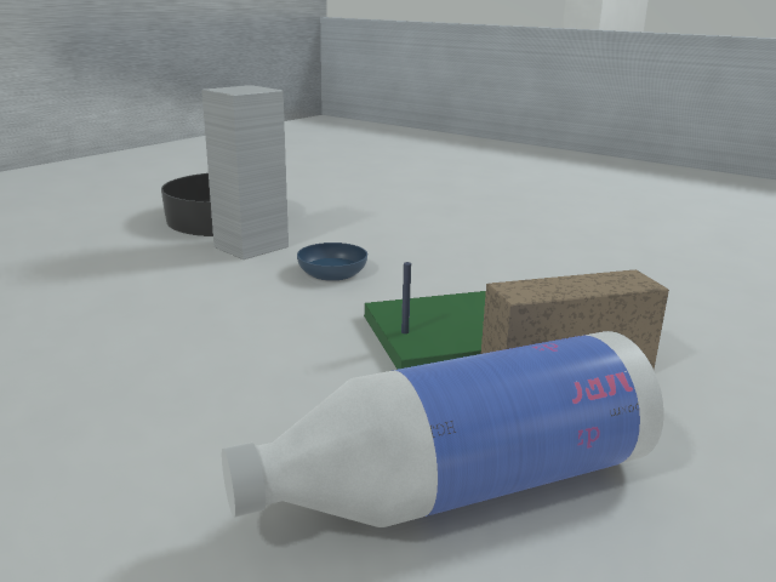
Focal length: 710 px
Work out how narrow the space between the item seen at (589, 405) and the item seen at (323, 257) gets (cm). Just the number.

24.5

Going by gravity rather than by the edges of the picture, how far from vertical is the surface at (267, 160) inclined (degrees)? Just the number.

0

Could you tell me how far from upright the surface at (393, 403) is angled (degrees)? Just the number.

68

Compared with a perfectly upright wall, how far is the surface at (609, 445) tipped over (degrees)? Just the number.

4

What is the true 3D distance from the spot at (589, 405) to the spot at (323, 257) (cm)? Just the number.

37.0

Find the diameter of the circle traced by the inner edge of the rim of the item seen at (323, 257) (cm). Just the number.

6.1

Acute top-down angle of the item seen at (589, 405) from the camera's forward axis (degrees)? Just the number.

67

